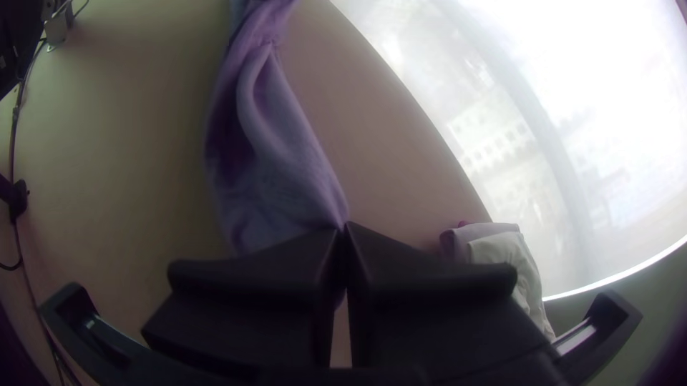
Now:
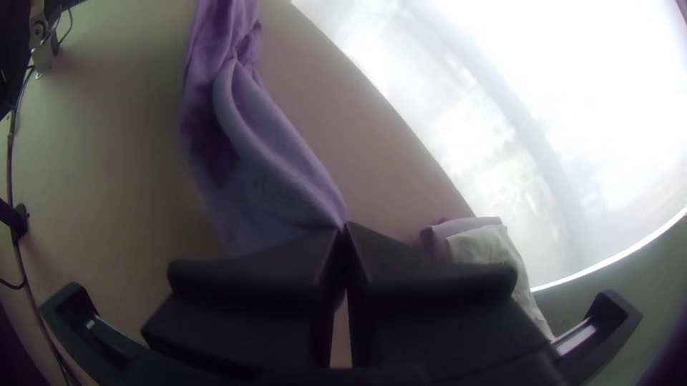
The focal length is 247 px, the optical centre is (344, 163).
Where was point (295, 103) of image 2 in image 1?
[318, 91]
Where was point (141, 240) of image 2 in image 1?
[144, 229]
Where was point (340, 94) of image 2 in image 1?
[364, 85]
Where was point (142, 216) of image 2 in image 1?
[146, 203]
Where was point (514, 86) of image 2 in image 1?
[537, 92]
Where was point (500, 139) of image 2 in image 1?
[518, 144]
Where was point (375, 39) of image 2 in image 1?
[398, 33]
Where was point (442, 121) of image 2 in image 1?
[461, 121]
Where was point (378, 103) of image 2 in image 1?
[402, 97]
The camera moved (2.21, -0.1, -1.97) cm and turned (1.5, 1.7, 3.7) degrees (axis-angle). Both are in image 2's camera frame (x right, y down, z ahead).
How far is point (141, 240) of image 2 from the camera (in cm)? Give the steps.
Same point in image 1: (144, 229)
Lens distortion: too large to triangulate
Depth by eye ≈ 19.5 cm
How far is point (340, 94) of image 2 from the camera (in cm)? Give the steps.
Same point in image 1: (364, 85)
Lens distortion: small
Without the rotation = (364, 85) rotated by (-1.5, -1.7, -3.7) degrees = (352, 91)
Parallax in x = 352 − 340 = 12 px
Pixels from centre = 352 − 344 = 8 px
Depth = (focal length × move right − pixels from centre × move ahead) / parallax = (247 × 2.21 − 8 × (-1.97)) / 12 = (545.87 − (-15.76)) / 12 = 561.63 / 12 = 46.8 cm
